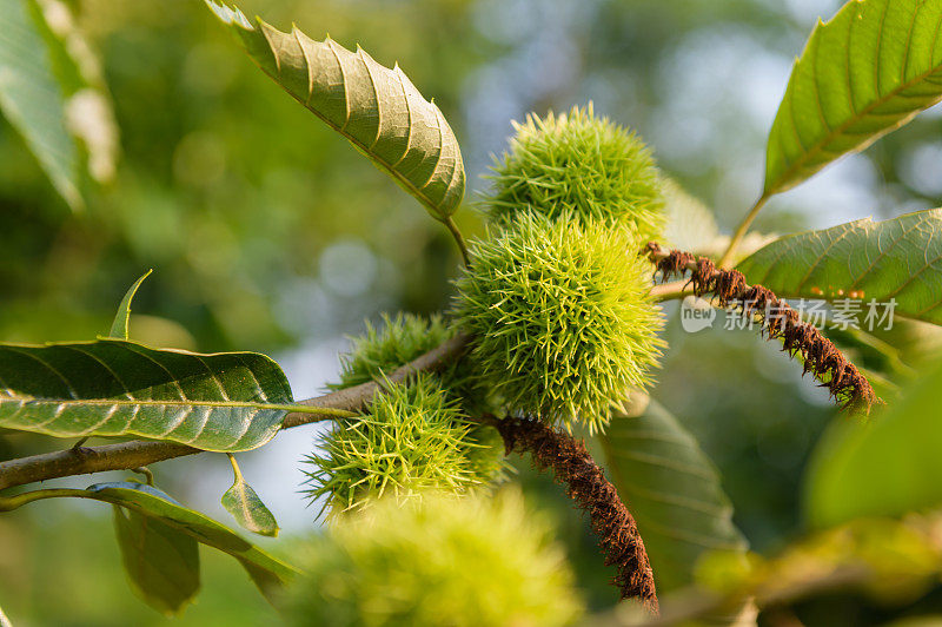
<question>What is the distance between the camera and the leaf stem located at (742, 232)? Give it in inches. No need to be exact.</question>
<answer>11</answer>
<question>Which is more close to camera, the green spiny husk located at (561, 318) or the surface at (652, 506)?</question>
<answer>green spiny husk located at (561, 318)</answer>
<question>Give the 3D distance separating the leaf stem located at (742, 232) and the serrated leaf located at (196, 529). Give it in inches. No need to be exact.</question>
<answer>7</answer>
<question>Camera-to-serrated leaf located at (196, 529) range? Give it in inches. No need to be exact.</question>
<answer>9</answer>
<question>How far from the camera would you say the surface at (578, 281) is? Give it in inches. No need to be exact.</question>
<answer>9</answer>
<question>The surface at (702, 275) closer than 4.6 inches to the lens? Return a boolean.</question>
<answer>false</answer>
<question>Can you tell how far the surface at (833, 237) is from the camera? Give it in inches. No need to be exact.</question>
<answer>10</answer>
